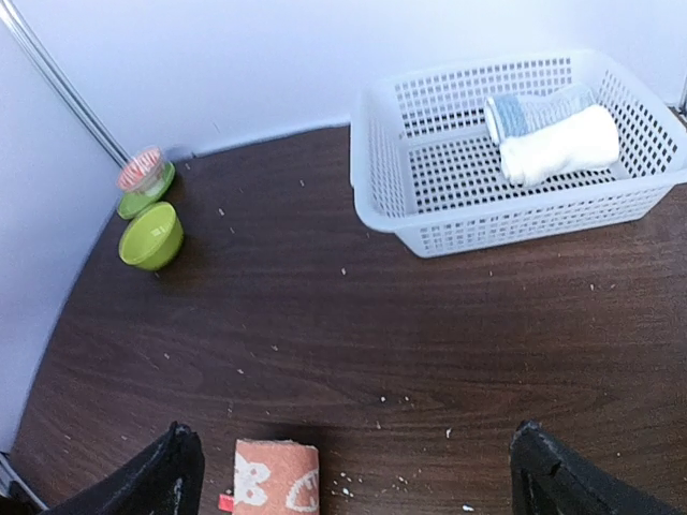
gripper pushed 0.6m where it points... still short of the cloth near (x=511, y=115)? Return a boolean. false
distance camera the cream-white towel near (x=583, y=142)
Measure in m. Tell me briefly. Somewhere near 0.322m.
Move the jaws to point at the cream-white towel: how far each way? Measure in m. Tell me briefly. 0.249m right and 0.069m up, roughly.
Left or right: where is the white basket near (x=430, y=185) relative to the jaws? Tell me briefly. Should be right.
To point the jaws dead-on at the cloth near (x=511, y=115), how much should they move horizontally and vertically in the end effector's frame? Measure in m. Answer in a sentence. Correction is 0.192m right and 0.086m up.
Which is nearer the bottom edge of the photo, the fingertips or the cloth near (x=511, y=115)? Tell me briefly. The fingertips are closer to the bottom edge than the cloth near (x=511, y=115).
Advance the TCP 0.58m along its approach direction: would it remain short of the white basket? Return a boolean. false
